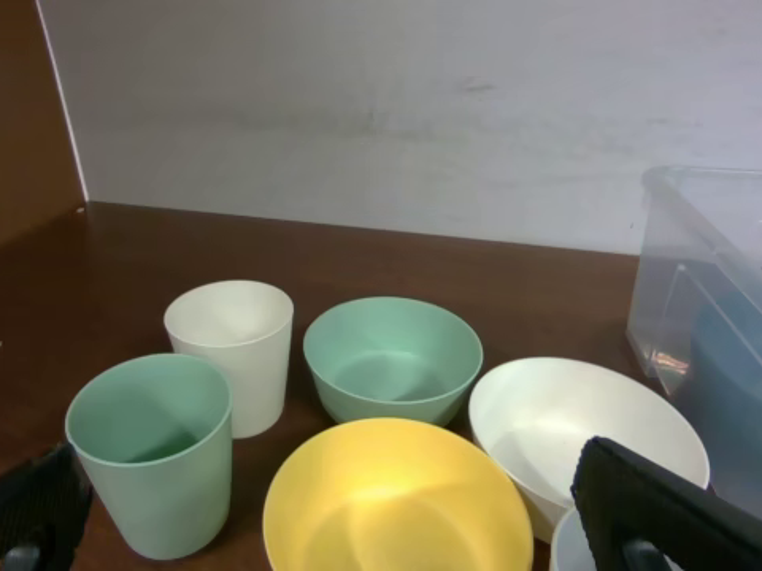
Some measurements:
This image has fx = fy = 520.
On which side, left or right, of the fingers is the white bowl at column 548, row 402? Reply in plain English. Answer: From what I can see, right.
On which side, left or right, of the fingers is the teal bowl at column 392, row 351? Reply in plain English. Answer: From what I can see, right.
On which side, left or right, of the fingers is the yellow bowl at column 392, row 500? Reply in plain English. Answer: From what I can see, right.
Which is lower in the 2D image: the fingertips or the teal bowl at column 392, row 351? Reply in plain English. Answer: In the 2D image, the fingertips appear lower than the teal bowl at column 392, row 351.
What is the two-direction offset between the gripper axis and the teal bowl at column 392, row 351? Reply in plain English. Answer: The sideways and vertical offset from the gripper's axis to the teal bowl at column 392, row 351 is 0.044 m right and 0.154 m down.
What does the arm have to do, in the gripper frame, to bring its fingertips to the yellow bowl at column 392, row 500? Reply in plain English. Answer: It's 0.032 m right, 0.161 m down and 0.135 m forward.
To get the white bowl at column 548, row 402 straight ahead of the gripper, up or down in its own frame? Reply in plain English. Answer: For pointing at the white bowl at column 548, row 402, the required vertical shift in the gripper frame is down.
